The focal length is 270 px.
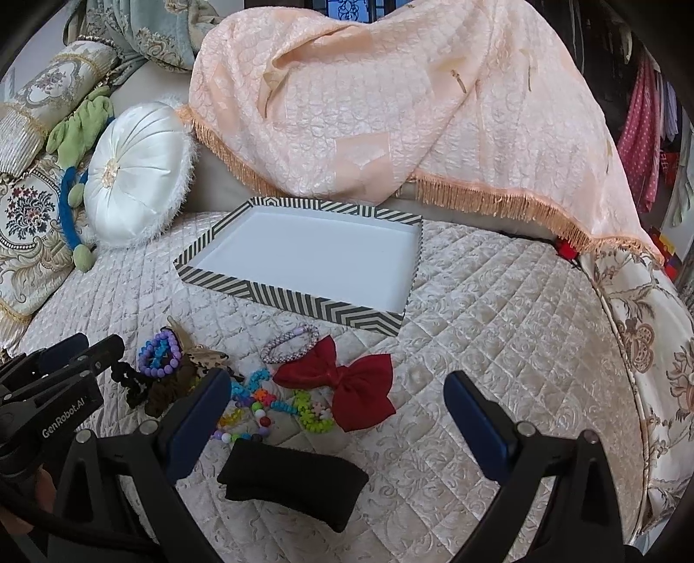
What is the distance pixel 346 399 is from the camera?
20.4 centimetres

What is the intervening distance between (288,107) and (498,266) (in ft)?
1.579

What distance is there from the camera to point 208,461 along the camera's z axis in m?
0.179

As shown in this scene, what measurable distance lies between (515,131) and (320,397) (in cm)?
50.7

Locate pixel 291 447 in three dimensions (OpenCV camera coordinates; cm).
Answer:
(-3.7, 12.7, 19.4)

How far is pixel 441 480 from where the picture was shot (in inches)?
6.47

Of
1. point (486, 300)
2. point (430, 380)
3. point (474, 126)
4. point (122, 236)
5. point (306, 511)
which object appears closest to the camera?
point (306, 511)

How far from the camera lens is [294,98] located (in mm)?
413

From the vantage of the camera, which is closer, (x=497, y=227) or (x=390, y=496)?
(x=390, y=496)

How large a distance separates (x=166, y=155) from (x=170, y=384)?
0.464 meters

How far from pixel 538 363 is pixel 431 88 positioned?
1.508ft

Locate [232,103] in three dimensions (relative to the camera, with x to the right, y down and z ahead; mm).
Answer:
(-203, -379, 391)

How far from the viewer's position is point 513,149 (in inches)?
13.00

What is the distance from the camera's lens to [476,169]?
373 millimetres

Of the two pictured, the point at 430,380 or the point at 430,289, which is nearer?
the point at 430,380

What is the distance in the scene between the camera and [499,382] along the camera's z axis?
0.226 m

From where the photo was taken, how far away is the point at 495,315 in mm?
293

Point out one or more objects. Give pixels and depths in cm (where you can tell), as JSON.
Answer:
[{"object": "black pouch", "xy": [291, 477], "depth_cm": 14.7}, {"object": "red bow", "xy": [347, 381], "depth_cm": 22.1}, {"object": "lilac bracelet", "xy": [289, 343]}, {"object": "purple bead bracelet", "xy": [159, 358]}, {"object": "colourful bead chain", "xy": [269, 403]}, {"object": "striped tray", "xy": [286, 297], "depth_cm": 29.2}]
